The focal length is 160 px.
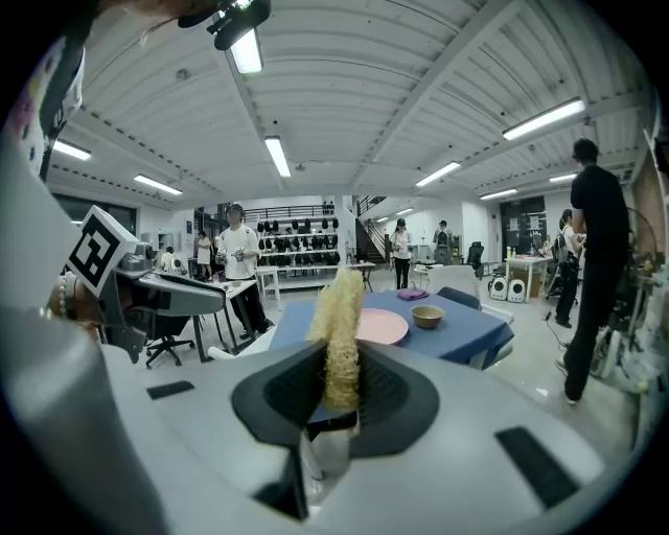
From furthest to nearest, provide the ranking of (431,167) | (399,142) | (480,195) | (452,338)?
(480,195) > (431,167) > (399,142) > (452,338)

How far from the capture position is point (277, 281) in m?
2.67

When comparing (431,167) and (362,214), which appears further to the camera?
(362,214)

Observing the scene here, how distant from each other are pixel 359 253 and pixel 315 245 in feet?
6.15

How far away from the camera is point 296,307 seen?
71.7 centimetres

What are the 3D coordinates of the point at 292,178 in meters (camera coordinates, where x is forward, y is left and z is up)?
(3.403, 1.135, 2.013)

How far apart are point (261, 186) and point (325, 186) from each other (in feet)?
5.50

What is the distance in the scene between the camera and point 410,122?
1637 millimetres

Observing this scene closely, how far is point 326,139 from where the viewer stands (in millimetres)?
2119

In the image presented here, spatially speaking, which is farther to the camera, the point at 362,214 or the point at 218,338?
the point at 362,214

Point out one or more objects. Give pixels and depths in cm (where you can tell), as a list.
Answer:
- plate (382, 326): 49.4 cm
- sponge (340, 324)

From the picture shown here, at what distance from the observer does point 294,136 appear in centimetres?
196.2

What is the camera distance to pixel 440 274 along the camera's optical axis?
996mm

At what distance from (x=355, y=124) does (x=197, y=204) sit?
4768 mm

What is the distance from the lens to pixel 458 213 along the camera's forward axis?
360.4cm

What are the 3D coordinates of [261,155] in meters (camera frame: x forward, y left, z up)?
(2.247, 1.347, 1.859)

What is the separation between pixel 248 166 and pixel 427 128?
3146mm

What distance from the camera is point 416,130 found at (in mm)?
1766
